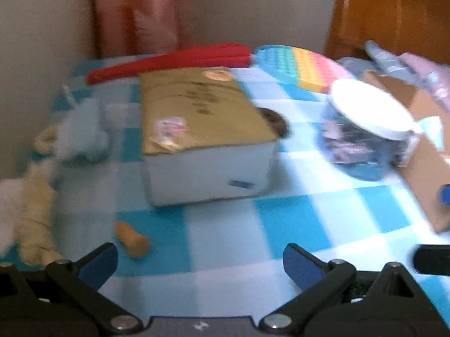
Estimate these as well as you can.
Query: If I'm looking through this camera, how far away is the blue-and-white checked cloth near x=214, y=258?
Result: The blue-and-white checked cloth near x=214, y=258 sits 0.176 m from the camera.
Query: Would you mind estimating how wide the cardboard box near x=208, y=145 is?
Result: The cardboard box near x=208, y=145 measures 0.091 m across.
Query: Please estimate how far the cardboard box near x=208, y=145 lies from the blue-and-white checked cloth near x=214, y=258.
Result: The blue-and-white checked cloth near x=214, y=258 lies at a distance from the cardboard box near x=208, y=145 of about 0.078 m.
